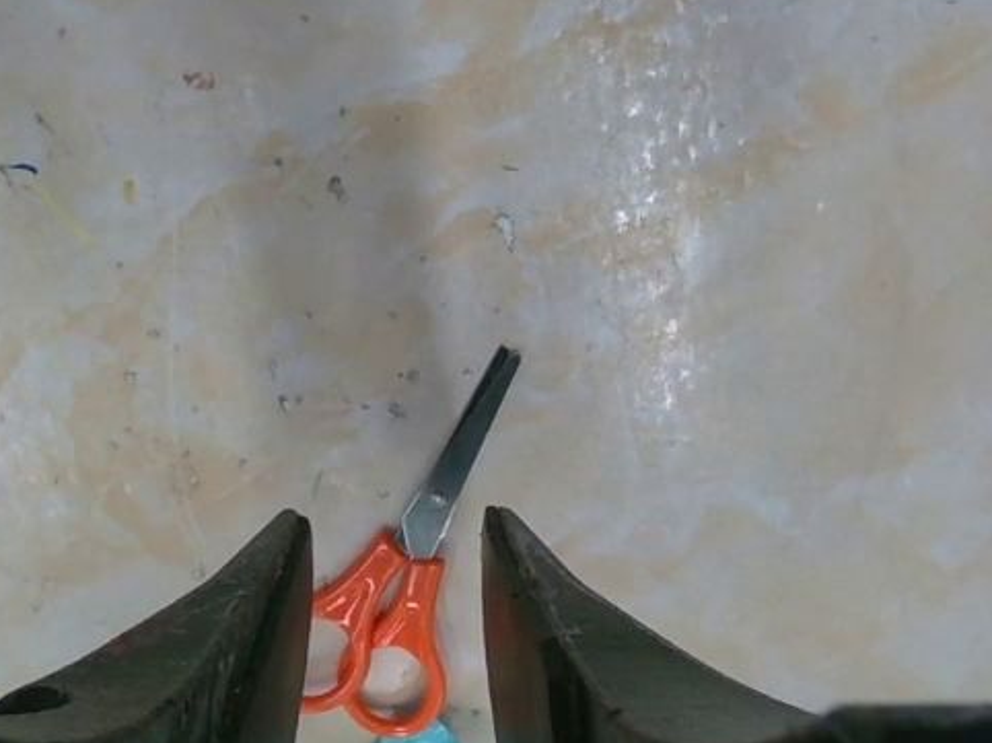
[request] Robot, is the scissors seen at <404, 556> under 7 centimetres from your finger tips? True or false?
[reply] True
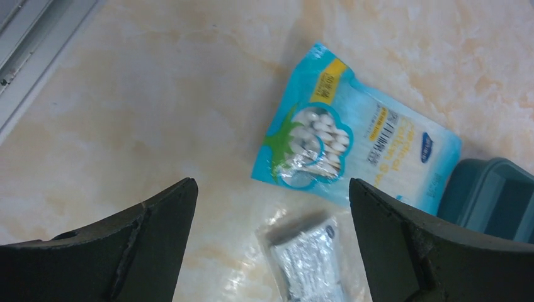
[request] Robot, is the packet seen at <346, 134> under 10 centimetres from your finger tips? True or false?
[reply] True
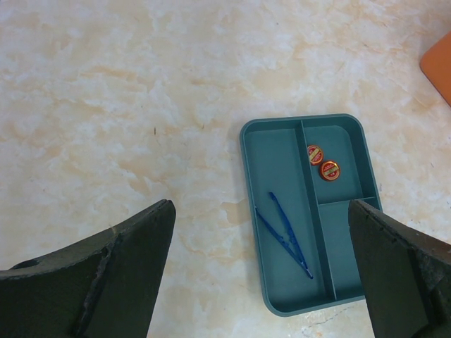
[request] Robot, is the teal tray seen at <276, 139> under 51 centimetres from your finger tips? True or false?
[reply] True
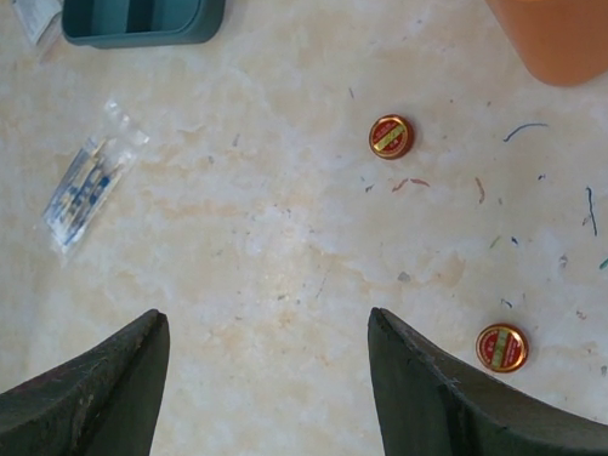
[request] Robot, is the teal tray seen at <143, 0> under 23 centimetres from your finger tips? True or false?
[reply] False
